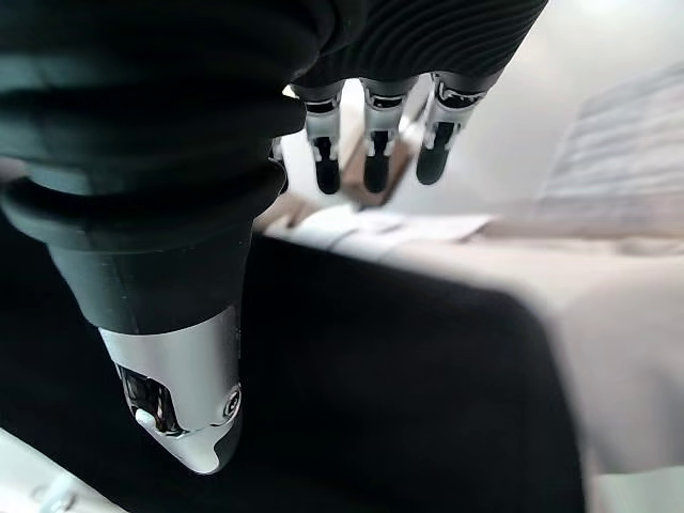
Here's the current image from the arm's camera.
Could you estimate how far point (509, 53) is from the camera?
Roughly 10.0 cm
For the log: distance between point (509, 53) and point (203, 121)?
Roughly 10.1 cm
Checking: how far is point (192, 430) from point (198, 414)?
Roughly 0.5 cm
please estimate depth for point (653, 174)
Roughly 75.0 cm
Please tell me the depth of point (633, 144) as seen from the camera.
Roughly 82.8 cm
